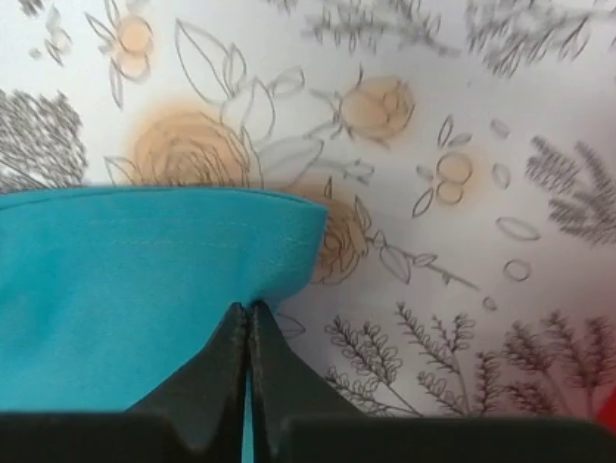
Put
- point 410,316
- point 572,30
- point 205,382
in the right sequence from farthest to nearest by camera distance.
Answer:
point 410,316 > point 572,30 > point 205,382

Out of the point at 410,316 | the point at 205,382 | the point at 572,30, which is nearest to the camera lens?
the point at 205,382

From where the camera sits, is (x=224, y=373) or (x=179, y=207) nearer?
(x=224, y=373)

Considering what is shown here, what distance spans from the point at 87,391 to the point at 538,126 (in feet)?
0.52

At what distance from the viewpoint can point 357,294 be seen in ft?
0.56

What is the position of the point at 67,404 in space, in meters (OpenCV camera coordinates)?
(-0.083, 0.059, 0.190)

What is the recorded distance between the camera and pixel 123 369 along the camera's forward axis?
184 millimetres

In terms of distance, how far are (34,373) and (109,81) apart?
0.10 metres

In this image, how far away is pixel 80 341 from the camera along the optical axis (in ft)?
0.60

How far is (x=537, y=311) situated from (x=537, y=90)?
0.192 feet

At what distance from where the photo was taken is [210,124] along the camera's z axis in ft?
0.55

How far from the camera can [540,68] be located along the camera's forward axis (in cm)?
15.0

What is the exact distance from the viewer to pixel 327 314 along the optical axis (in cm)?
17.3

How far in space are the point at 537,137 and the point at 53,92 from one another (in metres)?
0.14

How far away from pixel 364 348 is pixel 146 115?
9.5cm

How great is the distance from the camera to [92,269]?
0.584ft

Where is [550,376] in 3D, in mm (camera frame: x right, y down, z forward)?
(67, 40, 166)

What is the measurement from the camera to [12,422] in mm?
32

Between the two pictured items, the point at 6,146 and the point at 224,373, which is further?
the point at 6,146

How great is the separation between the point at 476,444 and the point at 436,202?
0.431 ft

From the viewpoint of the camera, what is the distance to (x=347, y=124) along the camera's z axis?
0.16m

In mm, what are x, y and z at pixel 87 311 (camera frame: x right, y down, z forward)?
(-71, 26, 181)

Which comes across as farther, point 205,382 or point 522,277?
point 522,277
